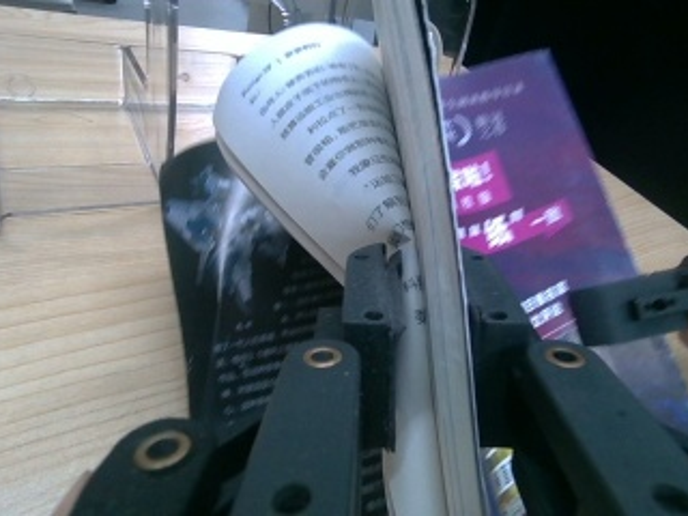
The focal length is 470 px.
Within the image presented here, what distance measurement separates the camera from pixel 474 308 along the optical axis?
0.267ft

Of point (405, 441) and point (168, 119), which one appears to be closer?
point (405, 441)

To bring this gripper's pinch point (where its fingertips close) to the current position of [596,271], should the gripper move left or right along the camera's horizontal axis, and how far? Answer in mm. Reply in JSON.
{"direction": "right", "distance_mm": 90}

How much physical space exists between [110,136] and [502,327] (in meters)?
0.306

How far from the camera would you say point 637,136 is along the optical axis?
0.946 m

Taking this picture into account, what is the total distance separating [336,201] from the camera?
0.388 feet

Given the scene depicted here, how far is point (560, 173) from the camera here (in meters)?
0.203

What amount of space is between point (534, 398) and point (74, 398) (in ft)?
0.578

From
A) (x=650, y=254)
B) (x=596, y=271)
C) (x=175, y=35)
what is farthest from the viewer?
(x=650, y=254)

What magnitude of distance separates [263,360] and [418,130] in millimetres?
136

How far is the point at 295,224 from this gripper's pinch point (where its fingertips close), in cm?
3.8

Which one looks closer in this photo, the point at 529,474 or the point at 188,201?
the point at 529,474

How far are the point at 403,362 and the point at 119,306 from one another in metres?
0.171

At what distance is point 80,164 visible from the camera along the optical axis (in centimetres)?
27.8

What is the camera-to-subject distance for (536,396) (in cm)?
6.5

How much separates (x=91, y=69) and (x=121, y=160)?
12.1cm

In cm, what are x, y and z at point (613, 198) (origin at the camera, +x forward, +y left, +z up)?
(46.2, -27.6, 6.0)

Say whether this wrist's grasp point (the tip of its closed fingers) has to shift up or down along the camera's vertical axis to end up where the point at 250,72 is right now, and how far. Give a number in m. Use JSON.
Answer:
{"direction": "up", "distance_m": 0.061}

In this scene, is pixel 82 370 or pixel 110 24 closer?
pixel 82 370

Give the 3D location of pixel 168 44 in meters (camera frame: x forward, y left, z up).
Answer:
(0.218, 0.080, 0.098)

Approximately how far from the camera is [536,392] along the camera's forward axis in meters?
0.065

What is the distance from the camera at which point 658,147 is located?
0.905 meters

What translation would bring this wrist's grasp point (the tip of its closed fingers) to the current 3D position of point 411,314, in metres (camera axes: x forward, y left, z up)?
(-0.024, 0.002, -0.003)

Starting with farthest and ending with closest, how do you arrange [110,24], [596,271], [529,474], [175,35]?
[110,24], [175,35], [596,271], [529,474]

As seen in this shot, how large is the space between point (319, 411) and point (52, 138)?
300 millimetres

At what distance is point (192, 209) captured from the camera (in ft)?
0.724

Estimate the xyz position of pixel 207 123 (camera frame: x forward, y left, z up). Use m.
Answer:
(0.351, 0.101, 0.100)
